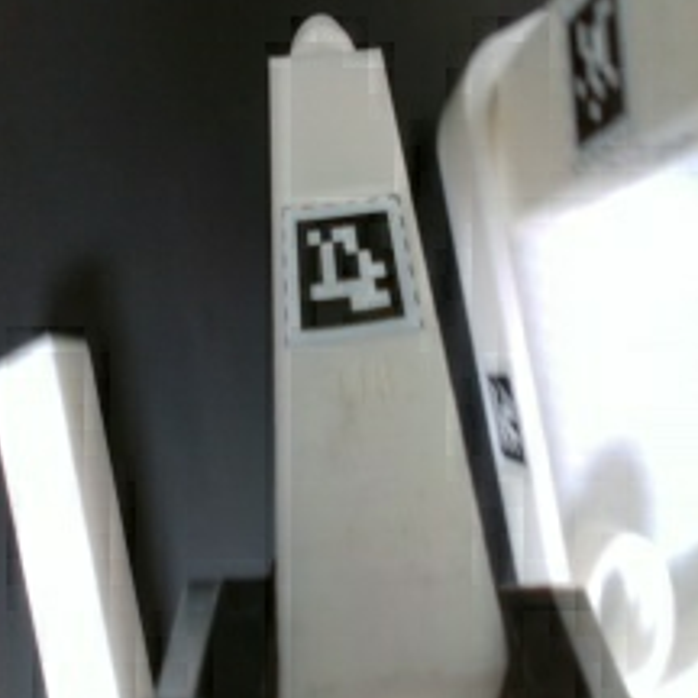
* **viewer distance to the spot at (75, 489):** 16 centimetres
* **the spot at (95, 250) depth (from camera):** 19 centimetres
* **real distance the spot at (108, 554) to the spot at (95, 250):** 6 centimetres
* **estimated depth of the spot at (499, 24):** 21 centimetres
